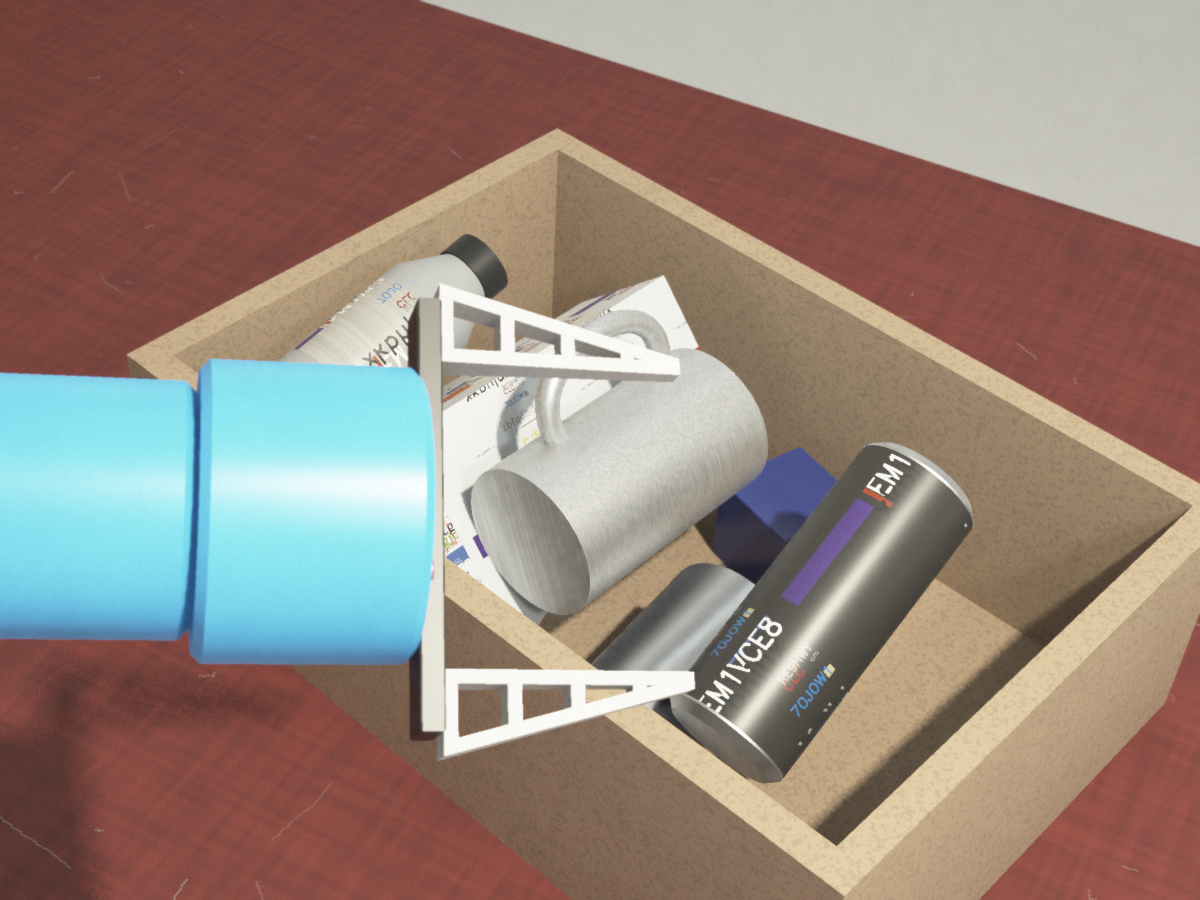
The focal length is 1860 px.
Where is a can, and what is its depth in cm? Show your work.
Position in the image: (823, 610)
Edges: (769, 567), (879, 650)
Size in the image = √((879 - 769)² + (650 - 567)²) = 138 px
Real size ≈ 5.2 cm
Depth = focal length × real size / size in the image = 1860 × 5.2 / 138 = 70.1 cm
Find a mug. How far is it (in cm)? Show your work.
Position in the image: (617, 473)
Edges: (481, 541), (721, 363)
Size in the image = √((721 - 481)² + (541 - 363)²) = 299 px
Real size ≈ 12.5 cm
Depth = focal length × real size / size in the image = 1860 × 12.5 / 299 = 77.8 cm
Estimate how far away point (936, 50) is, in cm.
246.4
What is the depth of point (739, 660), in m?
0.688
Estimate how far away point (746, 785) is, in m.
0.626
